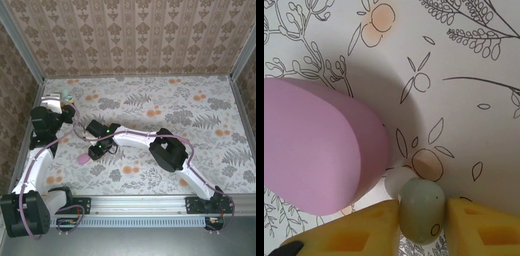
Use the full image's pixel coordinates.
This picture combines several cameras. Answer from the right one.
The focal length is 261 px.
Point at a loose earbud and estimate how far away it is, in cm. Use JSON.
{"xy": [420, 208], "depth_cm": 8.7}
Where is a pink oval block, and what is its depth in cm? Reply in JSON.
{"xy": [309, 145], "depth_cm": 8.4}
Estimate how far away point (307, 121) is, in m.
0.08
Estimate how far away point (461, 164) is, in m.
0.09
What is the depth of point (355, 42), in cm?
10.4
